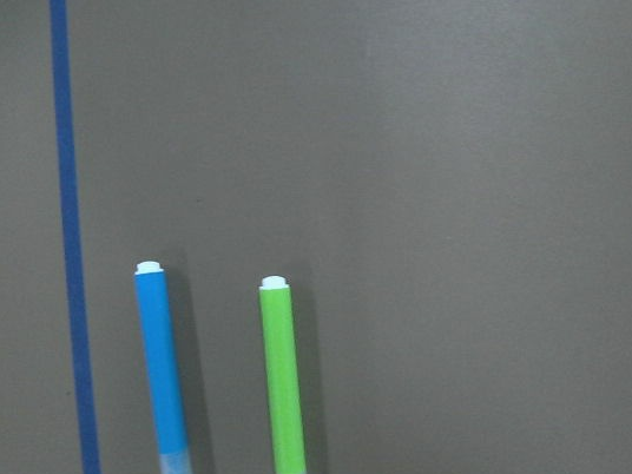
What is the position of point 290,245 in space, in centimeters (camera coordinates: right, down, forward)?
(-1.4, 0.5, 29.2)

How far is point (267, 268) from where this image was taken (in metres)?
0.293

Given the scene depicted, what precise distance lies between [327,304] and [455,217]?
8.2 centimetres

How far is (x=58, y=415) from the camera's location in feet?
0.988

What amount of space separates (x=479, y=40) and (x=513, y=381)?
179mm

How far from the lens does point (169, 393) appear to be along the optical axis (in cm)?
28.2

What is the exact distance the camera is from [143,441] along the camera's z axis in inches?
11.63

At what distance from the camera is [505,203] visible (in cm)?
28.1

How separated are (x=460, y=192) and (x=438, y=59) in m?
0.073

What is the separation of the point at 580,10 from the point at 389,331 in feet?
0.645

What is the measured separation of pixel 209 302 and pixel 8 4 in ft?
0.700

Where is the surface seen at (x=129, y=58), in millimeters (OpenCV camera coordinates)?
(-106, -102, 308)

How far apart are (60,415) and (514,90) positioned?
0.301 m

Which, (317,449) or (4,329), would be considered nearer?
(317,449)

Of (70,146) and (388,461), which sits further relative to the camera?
(70,146)

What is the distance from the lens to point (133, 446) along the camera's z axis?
0.971ft

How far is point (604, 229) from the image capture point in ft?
0.904

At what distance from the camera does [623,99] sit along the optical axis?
0.910 ft

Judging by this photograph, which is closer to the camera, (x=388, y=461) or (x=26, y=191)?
(x=388, y=461)

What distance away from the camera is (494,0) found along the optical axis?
0.287 metres

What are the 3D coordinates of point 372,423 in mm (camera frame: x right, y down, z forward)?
(29, 96, 283)
